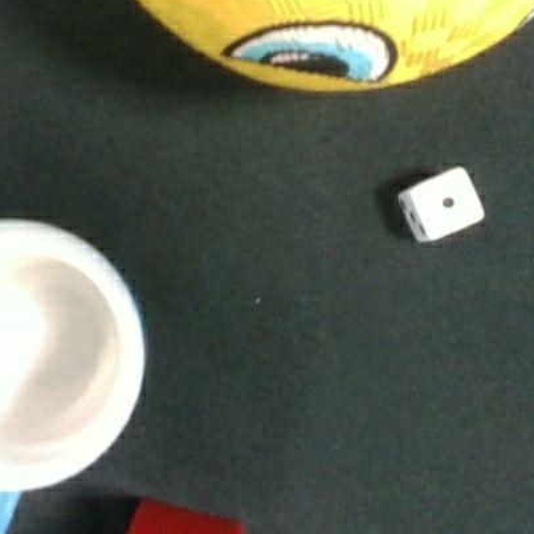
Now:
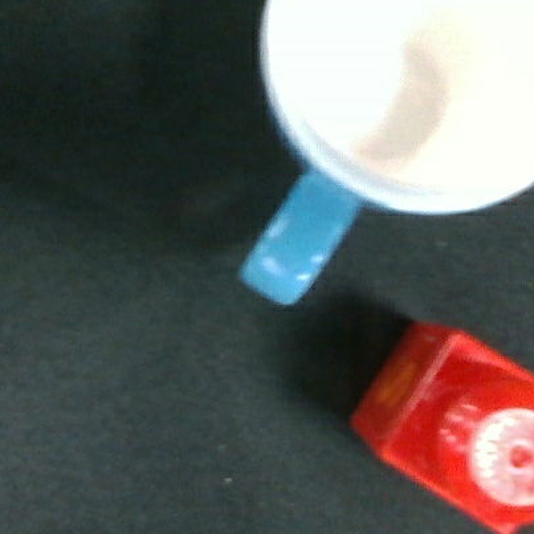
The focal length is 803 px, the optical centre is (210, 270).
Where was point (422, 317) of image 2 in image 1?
[148, 493]
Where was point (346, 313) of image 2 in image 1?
[86, 511]
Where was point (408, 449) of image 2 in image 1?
out of view
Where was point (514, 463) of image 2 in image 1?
out of view
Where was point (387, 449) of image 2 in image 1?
out of view
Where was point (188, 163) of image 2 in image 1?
out of view
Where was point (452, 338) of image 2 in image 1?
out of view
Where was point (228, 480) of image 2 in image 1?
out of view
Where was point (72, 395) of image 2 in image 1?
out of view
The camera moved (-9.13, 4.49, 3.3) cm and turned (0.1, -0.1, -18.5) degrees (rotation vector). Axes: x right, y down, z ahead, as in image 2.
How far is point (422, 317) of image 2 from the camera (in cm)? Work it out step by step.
Same point in image 1: (148, 493)
Lens distortion: small
With the camera's turn undone = (148, 493) rotated by (-0.1, 0.1, 18.5) degrees = (82, 463)
Parallax in x = 82 − 422 = -340 px
Pixels from centre = 82 − 210 = -128 px
Depth = (focal length × move right − pixels from centre × move ahead) / parallax = (803 × (-9.13) − (-128) × 3.3) / (-340) = (-7331.39 − (-422.4)) / (-340) = -6908.99 / (-340) = 20.3 cm
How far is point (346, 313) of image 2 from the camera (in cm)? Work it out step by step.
Same point in image 1: (86, 511)
Lens distortion: small
With the camera's turn undone = (86, 511) rotated by (-0.1, 0.1, 18.5) degrees = (17, 461)
Parallax in x = 17 − 346 = -329 px
Pixels from centre = 17 − 210 = -193 px
Depth = (focal length × move right − pixels from centre × move ahead) / parallax = (803 × (-9.13) − (-193) × 3.3) / (-329) = (-7331.39 − (-636.9)) / (-329) = -6694.49 / (-329) = 20.3 cm
